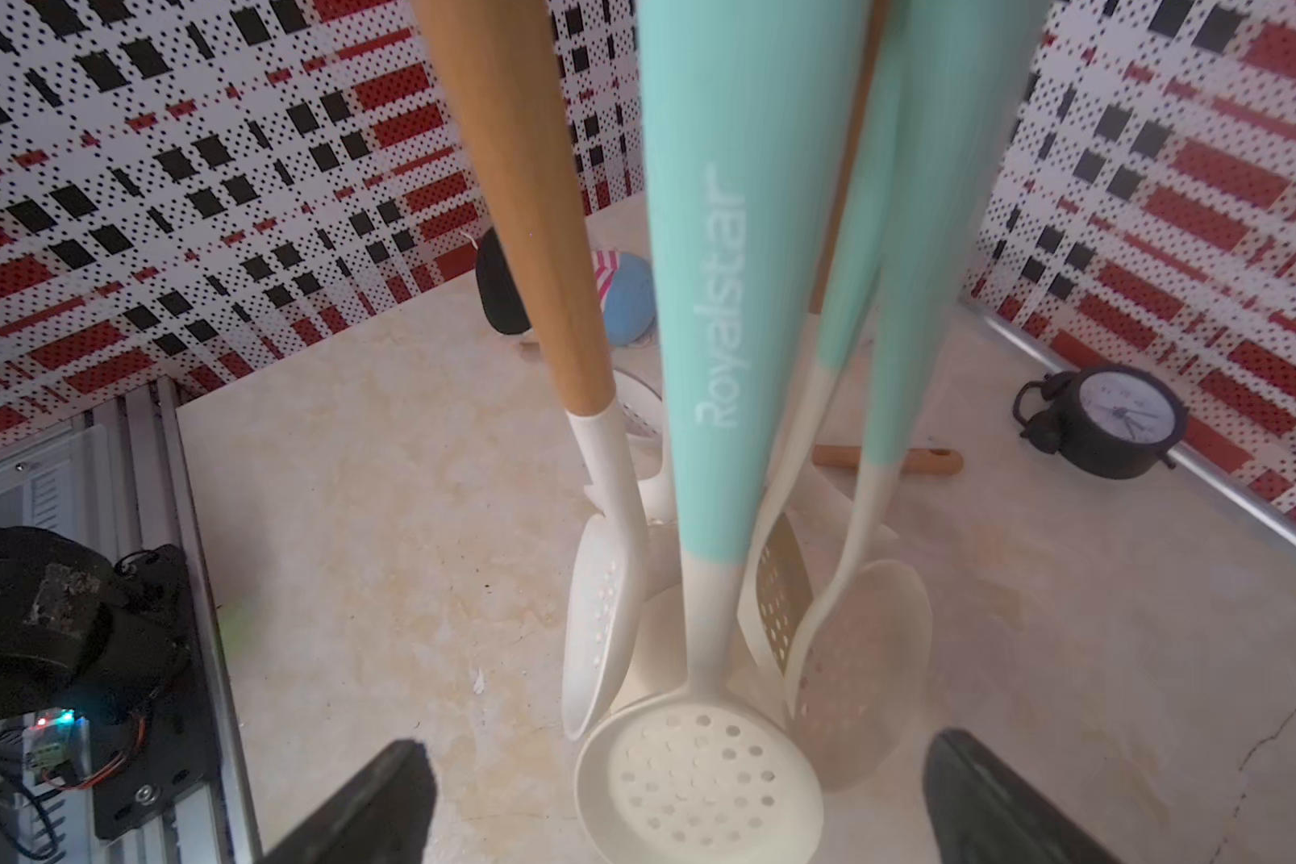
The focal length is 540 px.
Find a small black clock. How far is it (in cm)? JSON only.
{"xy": [1111, 424], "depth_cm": 43.7}
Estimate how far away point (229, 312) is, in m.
0.574
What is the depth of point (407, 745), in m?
0.091
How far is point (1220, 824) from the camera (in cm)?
32.9
